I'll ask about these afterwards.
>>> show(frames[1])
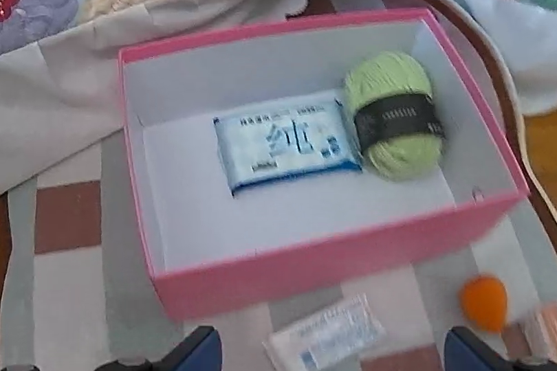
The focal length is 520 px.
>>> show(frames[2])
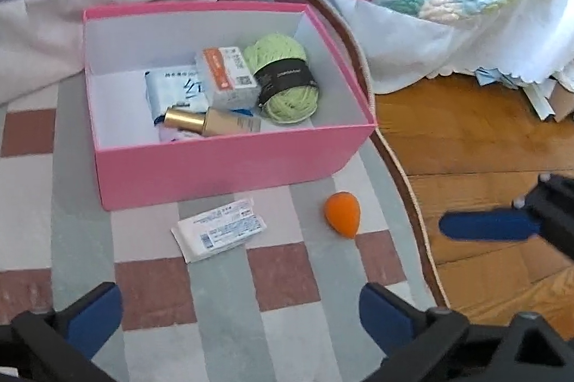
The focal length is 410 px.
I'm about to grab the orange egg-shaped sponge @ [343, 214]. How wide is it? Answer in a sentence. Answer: I'd put it at 42 millimetres.
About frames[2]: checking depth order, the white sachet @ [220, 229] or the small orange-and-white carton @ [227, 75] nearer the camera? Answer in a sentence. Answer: The closer one is the white sachet.
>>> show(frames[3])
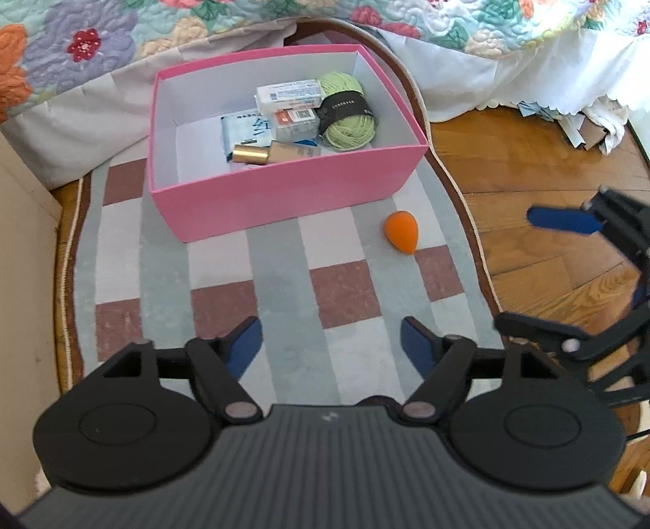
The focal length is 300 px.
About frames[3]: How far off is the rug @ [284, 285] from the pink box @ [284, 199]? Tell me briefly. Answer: Just about 90 millimetres.
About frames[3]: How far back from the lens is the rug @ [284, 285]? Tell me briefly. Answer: 324 millimetres from the camera.
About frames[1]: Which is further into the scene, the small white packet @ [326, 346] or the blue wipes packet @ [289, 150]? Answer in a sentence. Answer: That would be the blue wipes packet.
